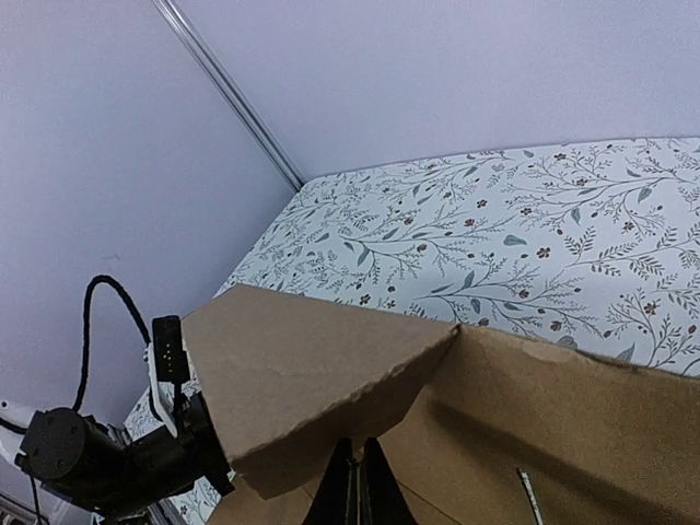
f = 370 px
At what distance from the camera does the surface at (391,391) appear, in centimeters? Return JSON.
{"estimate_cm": 9.3}
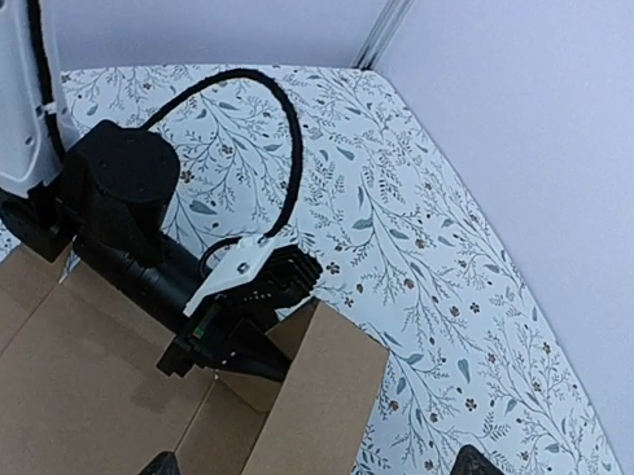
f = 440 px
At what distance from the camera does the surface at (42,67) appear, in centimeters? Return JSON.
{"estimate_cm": 20.9}
